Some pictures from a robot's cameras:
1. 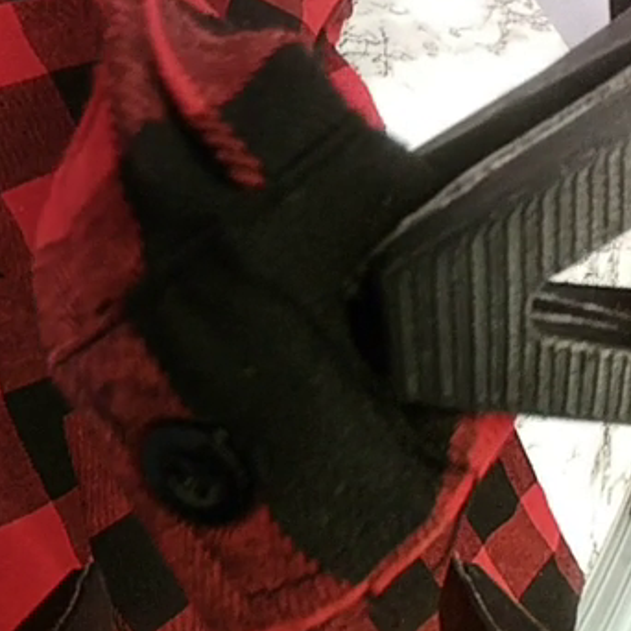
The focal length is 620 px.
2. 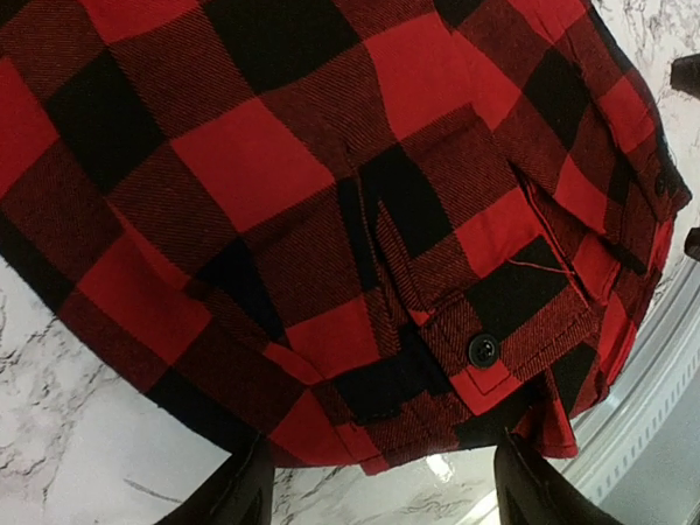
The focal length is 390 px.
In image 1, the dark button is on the left.
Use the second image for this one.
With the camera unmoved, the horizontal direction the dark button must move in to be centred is left.
